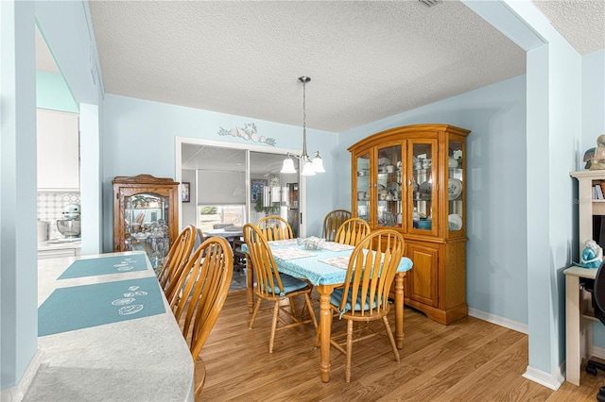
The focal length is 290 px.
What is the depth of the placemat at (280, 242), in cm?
332.2
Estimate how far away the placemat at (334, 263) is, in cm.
236.7
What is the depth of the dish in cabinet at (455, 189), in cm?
310.7
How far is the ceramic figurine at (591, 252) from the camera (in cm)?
198.0
